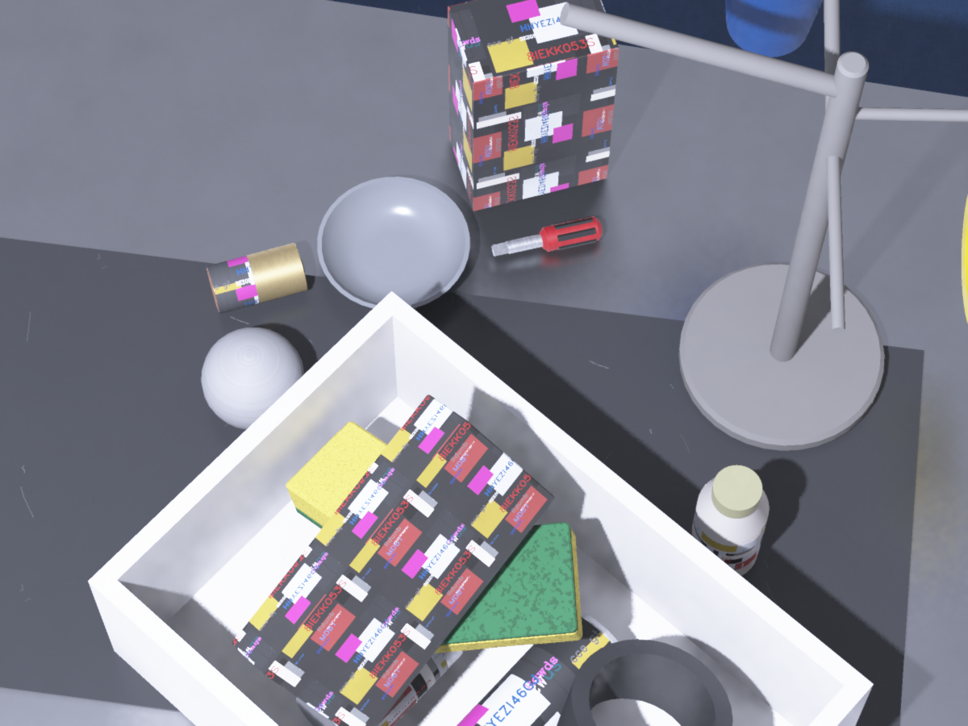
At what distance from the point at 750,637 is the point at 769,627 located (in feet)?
0.123

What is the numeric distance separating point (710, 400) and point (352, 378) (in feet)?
0.798

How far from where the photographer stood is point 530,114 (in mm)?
1635

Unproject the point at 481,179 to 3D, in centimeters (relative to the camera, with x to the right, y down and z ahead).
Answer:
(-0.2, -12.3, 169.1)

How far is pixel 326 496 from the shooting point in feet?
5.051

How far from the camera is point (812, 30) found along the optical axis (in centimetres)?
267.3

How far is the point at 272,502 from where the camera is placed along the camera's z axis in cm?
160.0

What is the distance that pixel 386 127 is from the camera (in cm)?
175.7

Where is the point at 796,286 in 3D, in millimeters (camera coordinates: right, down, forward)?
(194, -47, 1566)

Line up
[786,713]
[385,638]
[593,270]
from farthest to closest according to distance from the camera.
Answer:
1. [593,270]
2. [786,713]
3. [385,638]

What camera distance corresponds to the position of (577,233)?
1.701 metres

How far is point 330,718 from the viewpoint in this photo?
1428mm

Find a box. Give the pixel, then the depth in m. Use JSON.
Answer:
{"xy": [527, 98], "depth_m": 1.616}

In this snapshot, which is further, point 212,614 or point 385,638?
point 212,614

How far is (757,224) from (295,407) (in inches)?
14.99

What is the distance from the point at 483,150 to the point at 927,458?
35.4cm

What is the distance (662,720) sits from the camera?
1.561 m

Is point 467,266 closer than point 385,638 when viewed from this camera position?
No
